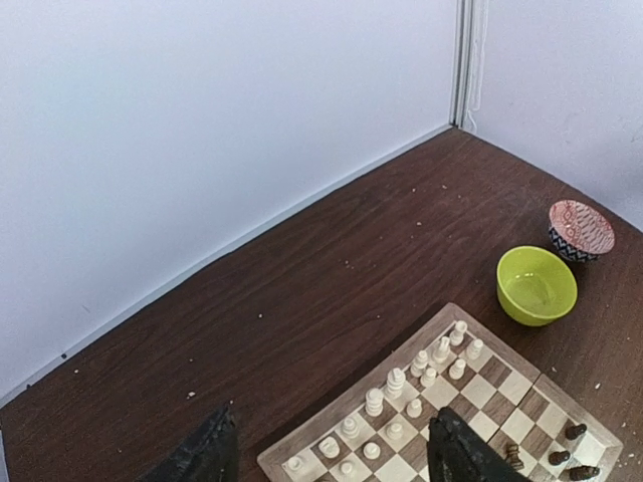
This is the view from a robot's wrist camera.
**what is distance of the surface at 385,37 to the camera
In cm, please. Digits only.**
52.0

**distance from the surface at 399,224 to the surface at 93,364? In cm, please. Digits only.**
52.3

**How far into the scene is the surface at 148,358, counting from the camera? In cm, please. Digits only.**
40.4

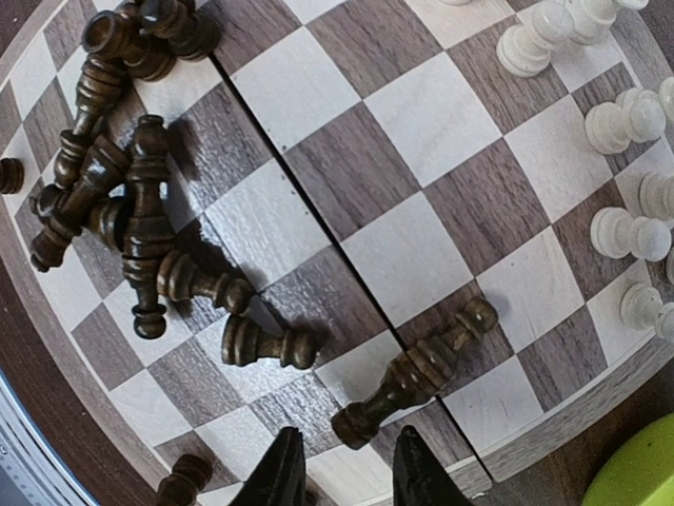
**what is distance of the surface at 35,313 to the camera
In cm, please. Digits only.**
12.2

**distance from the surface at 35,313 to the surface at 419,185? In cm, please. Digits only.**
17.3

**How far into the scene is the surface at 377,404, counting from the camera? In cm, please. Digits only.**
9.5

